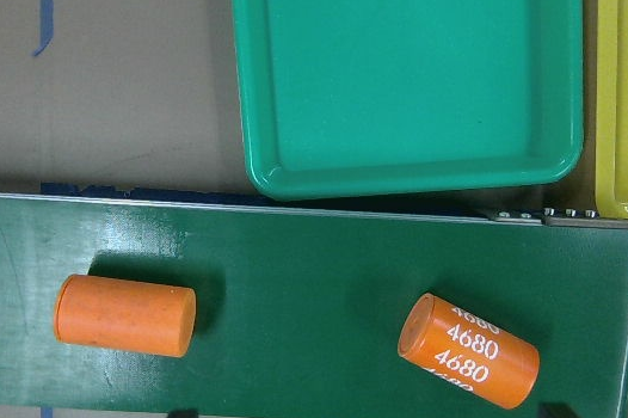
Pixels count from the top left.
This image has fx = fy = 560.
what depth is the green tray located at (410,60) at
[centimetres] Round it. around 43cm
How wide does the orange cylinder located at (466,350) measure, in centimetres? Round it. around 5cm
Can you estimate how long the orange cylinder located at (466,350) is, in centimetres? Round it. around 9cm
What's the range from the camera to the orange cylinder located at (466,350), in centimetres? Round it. around 37cm
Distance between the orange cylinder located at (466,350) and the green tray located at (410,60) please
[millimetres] around 219mm
